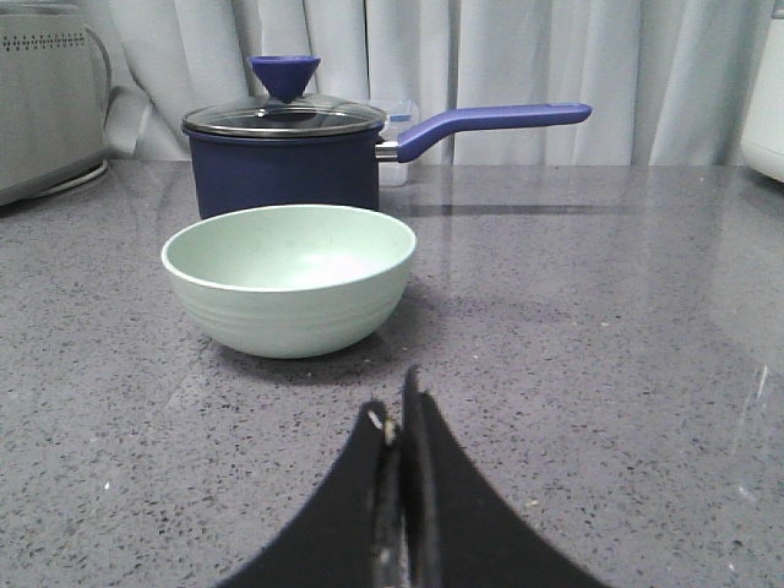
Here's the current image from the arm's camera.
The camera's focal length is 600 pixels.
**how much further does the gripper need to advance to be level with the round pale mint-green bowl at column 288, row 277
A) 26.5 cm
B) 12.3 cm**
A

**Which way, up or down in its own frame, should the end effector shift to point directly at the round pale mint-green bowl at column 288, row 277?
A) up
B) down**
B

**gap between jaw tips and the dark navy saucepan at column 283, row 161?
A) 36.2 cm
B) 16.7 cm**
A

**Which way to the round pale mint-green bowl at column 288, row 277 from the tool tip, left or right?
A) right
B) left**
B

